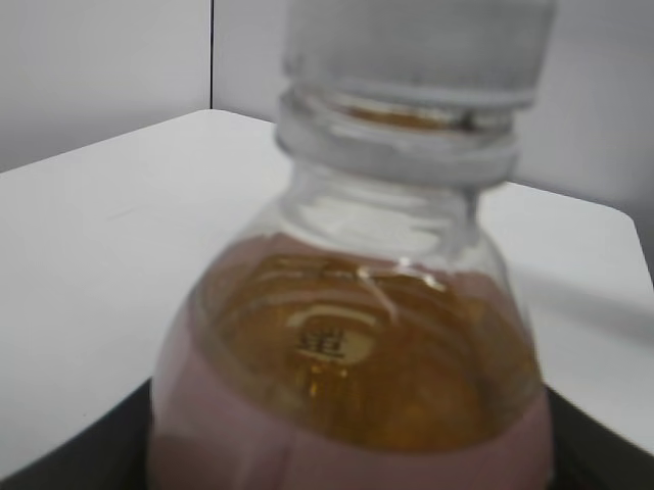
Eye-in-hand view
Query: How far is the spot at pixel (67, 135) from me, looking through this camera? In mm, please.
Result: roughly 496 millimetres
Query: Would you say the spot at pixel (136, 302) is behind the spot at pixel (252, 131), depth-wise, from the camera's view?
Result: no
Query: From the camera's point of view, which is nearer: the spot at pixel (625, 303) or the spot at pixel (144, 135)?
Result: the spot at pixel (625, 303)
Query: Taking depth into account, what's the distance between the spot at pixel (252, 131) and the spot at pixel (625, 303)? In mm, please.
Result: roughly 399 millimetres
